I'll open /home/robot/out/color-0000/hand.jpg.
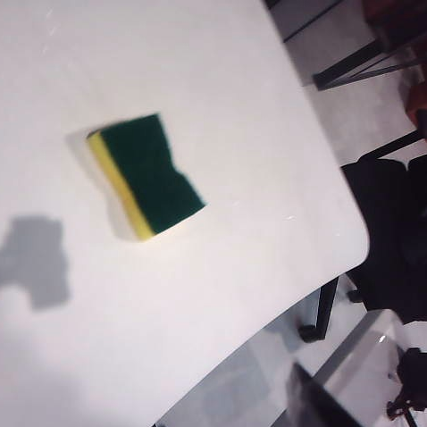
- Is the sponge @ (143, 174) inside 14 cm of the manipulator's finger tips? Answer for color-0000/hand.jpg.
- no
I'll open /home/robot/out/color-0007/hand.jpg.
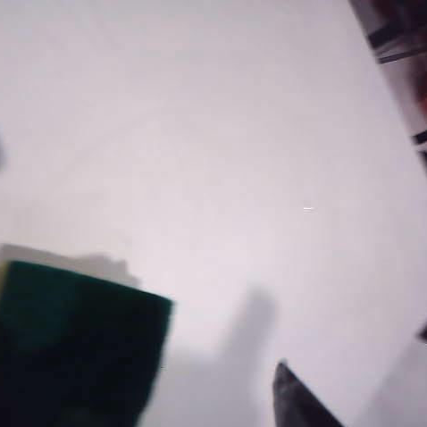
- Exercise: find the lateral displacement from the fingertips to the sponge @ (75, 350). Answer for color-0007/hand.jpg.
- 2.3 cm to the left, roughly.
